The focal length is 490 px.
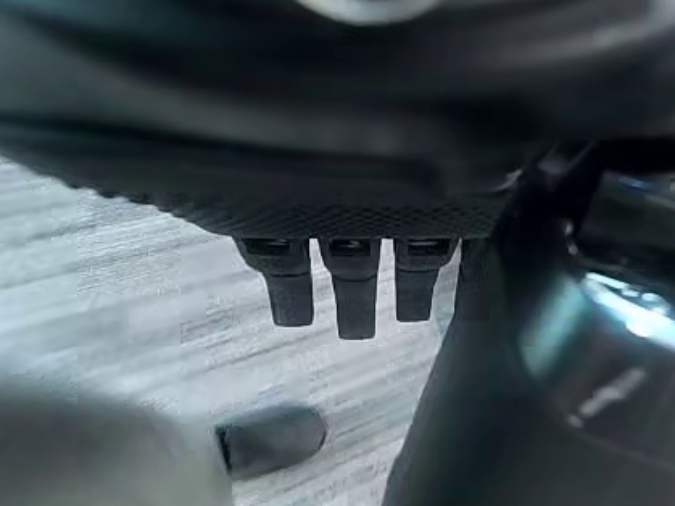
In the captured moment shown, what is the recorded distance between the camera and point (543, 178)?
69 mm

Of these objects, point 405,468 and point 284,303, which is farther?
point 284,303

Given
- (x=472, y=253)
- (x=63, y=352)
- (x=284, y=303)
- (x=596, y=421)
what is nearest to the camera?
(x=596, y=421)

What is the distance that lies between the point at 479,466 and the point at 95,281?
58.3 centimetres

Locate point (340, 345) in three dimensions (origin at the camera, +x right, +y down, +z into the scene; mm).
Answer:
(5, 115, 601)

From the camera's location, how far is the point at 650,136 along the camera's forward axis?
0.187 feet

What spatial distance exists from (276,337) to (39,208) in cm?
28.7

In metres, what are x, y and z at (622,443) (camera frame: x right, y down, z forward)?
(0.037, 0.025, 0.058)

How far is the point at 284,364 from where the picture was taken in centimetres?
58.6

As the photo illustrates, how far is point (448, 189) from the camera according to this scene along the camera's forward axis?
0.218 feet

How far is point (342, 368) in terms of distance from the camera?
0.595m

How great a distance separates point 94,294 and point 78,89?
574 millimetres

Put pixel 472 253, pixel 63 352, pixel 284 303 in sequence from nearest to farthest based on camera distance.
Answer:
pixel 472 253, pixel 284 303, pixel 63 352

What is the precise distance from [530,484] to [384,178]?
4.9 centimetres

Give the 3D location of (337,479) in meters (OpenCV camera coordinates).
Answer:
(0.000, 0.267, 0.566)

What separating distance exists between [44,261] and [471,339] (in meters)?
0.604

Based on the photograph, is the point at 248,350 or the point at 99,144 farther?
the point at 248,350

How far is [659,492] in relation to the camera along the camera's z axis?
2.28 inches

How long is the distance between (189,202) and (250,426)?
0.525m

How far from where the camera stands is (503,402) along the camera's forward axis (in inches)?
2.69

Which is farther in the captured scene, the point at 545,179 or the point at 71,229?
the point at 71,229

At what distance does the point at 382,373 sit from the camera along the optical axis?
0.602 m

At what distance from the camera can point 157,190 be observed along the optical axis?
0.072 m
